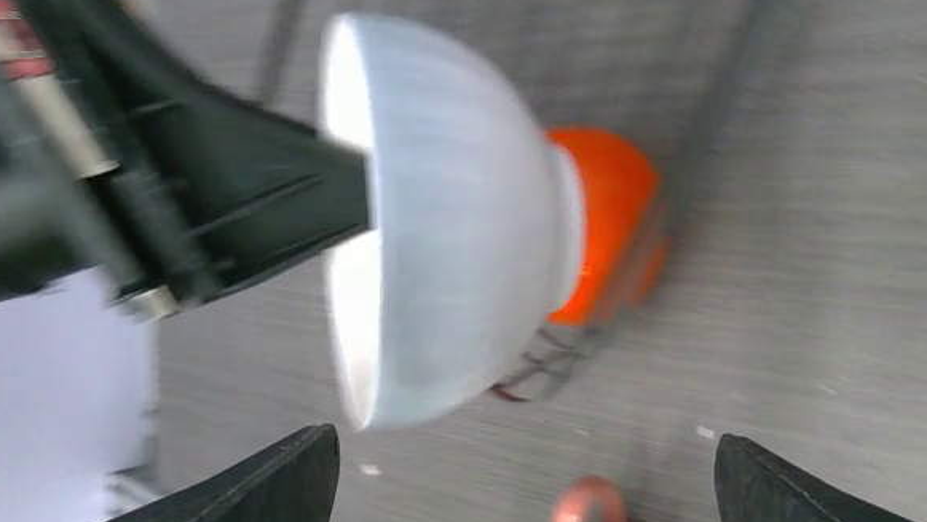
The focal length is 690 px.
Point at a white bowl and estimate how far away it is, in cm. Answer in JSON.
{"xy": [453, 221], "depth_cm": 17.3}
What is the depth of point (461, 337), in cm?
18.6
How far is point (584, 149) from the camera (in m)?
0.35
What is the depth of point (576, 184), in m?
0.21
